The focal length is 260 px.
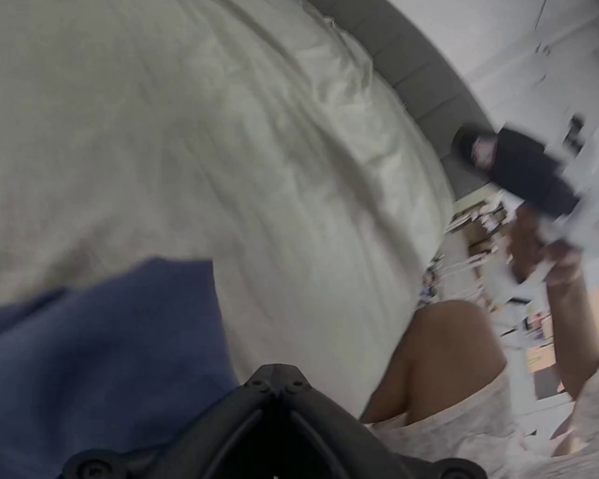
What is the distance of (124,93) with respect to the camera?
16.0 centimetres

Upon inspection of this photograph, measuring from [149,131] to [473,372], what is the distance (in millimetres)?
468

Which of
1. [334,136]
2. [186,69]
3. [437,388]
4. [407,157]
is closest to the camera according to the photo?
[186,69]

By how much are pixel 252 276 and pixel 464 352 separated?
0.326 metres

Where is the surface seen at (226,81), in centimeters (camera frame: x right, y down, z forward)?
(-7.9, -18.0, 25.7)

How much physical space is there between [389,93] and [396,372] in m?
0.898

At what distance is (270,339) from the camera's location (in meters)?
0.177

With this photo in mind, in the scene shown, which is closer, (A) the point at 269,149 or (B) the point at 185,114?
(B) the point at 185,114

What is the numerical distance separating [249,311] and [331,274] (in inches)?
4.22

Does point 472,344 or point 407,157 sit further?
point 407,157

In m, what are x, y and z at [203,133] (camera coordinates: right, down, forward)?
(-0.080, -0.092, 0.204)

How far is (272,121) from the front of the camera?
0.285 metres

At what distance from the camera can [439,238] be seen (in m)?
0.649

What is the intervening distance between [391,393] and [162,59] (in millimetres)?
489

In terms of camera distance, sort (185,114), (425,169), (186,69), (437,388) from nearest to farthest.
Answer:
1. (185,114)
2. (186,69)
3. (437,388)
4. (425,169)

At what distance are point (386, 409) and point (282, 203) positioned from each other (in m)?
0.316

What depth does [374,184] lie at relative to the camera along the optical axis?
16.40 inches

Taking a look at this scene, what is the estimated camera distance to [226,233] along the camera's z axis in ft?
0.604

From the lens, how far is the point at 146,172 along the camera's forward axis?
15.4 cm

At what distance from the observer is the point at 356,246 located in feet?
1.032

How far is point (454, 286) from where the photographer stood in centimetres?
261.1

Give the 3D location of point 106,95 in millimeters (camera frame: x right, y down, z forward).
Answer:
(-146, -115, 147)

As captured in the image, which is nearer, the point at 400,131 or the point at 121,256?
the point at 121,256
